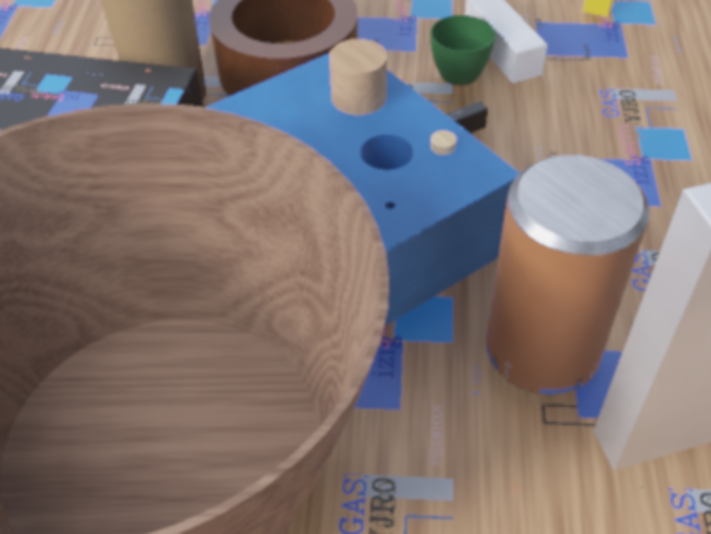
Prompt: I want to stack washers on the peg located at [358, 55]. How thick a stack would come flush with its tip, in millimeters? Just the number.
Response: 30

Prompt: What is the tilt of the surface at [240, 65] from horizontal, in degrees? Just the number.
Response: 90

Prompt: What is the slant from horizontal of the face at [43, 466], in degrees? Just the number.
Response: 0

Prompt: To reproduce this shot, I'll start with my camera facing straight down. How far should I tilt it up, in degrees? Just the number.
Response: 42

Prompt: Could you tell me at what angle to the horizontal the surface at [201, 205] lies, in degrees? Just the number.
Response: 75

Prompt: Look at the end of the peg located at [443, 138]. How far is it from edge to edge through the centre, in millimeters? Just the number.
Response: 15

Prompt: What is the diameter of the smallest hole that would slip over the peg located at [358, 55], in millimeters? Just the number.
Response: 35

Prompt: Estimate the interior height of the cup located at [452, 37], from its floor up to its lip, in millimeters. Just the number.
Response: 32

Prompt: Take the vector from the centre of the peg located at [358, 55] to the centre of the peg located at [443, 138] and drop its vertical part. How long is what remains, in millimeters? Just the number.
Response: 69

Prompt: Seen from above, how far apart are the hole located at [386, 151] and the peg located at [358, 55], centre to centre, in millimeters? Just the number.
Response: 54

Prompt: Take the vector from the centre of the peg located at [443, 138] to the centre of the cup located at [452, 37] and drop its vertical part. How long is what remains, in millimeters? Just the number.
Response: 165

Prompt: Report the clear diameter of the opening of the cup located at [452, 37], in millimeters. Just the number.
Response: 46

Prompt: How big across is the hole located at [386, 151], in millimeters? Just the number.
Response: 32

